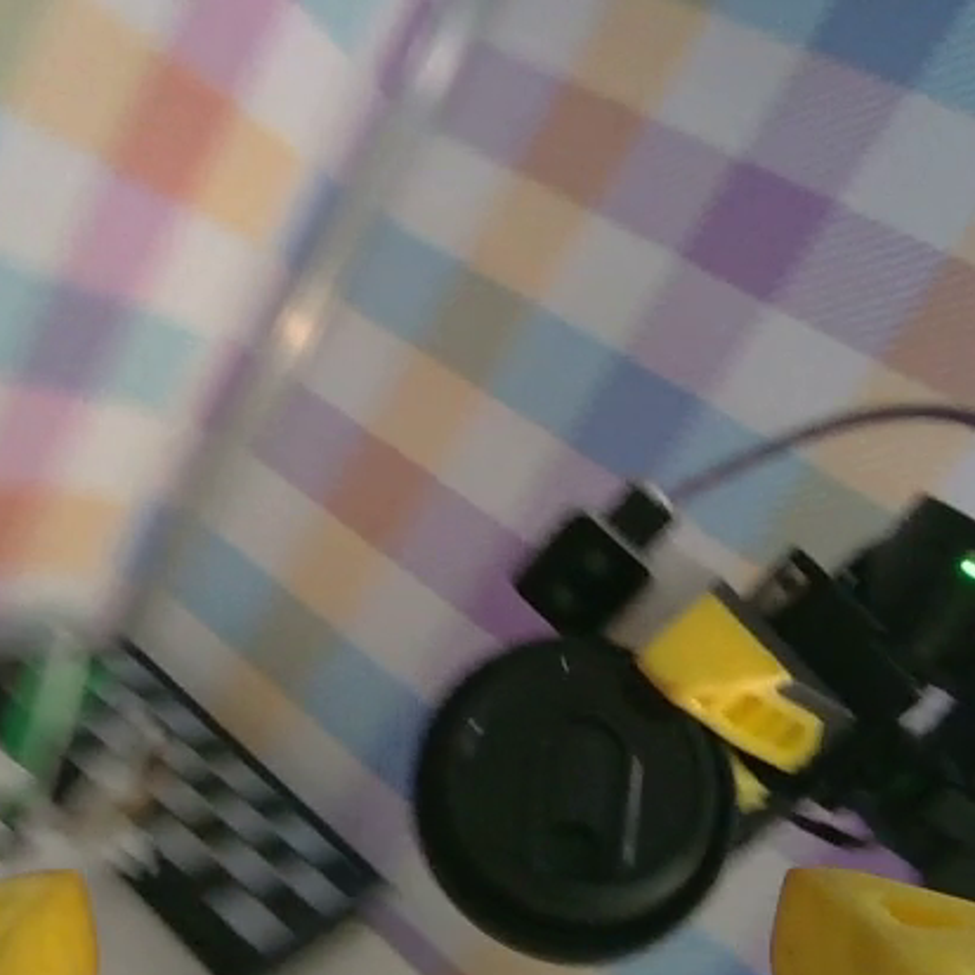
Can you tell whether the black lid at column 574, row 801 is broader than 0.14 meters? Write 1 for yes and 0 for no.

0

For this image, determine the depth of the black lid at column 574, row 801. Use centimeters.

Estimated at 23.4 centimeters.

